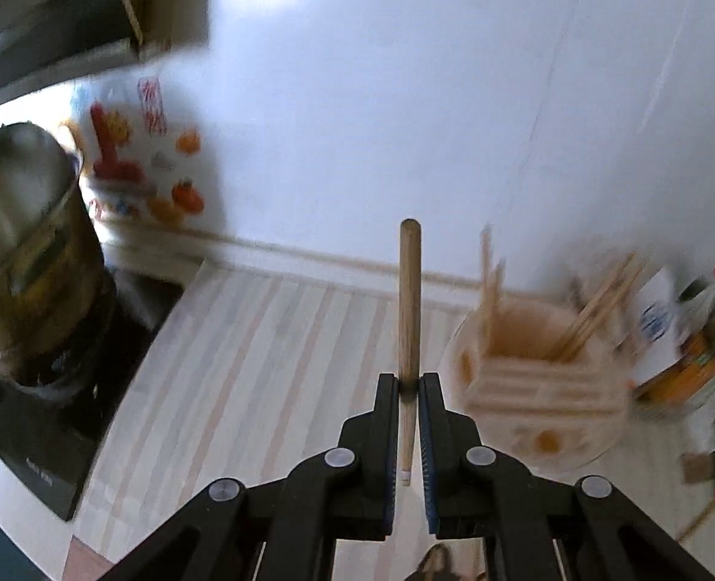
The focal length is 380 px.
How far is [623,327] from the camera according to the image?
0.35 metres

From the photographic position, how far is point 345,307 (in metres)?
0.52

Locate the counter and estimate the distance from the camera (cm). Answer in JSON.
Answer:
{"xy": [257, 348], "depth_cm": 47.1}

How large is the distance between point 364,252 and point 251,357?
205 mm

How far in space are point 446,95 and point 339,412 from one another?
362mm

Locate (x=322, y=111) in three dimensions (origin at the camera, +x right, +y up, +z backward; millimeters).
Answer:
(-42, 192, -367)

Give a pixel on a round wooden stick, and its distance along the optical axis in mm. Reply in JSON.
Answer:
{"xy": [410, 299], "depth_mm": 125}

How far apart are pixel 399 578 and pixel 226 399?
282mm

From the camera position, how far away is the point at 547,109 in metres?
0.30

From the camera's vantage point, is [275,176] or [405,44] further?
[275,176]

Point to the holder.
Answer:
(530, 360)

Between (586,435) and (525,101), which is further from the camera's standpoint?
(525,101)

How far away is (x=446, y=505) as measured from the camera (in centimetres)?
6.5

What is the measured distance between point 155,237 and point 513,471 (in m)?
0.66

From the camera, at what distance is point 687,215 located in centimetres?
31.6

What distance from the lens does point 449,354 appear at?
24.0cm

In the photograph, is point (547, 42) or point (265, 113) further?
point (265, 113)

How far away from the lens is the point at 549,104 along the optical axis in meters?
0.29

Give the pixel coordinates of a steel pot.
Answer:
[7, 239]

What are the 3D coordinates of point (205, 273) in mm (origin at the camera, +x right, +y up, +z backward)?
(-243, 26, -557)

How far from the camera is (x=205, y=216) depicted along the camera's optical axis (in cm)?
52.8
